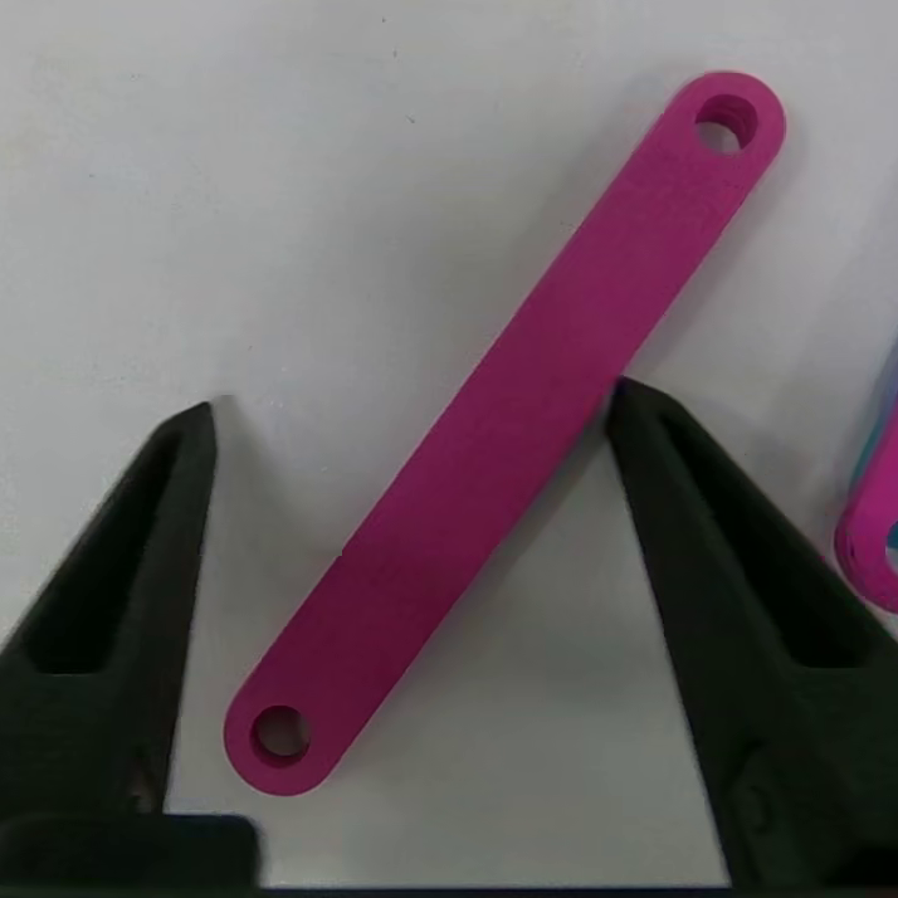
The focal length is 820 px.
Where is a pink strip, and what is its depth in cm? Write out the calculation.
Pixel: (512, 421)
Edges: (249, 781), (761, 83)
Span in the image = sqrt((761 - 249)^2 + (781 - 83)^2) = 866 px
Actual span ≈ 12.7 cm
Distance = focal length * actual span / span in the image = 820 * 12.7 / 866 = 12.0 cm
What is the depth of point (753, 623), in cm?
8.8
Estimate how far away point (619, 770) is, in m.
0.119
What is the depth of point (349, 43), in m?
0.135
